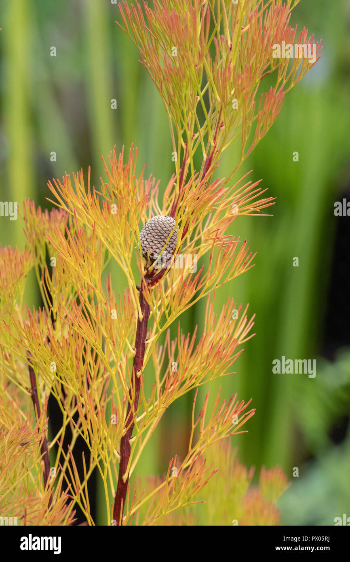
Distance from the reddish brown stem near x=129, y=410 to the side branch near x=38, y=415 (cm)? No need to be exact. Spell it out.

five centimetres

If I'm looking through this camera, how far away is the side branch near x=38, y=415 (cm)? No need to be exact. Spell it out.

thirty-four centimetres

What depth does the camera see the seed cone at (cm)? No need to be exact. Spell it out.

twenty-nine centimetres

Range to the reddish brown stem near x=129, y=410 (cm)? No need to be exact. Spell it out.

thirty-one centimetres

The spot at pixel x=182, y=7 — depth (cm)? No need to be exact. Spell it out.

thirty centimetres

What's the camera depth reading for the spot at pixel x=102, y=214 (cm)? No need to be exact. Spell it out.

thirty-one centimetres

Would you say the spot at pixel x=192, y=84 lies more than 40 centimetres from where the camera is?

no

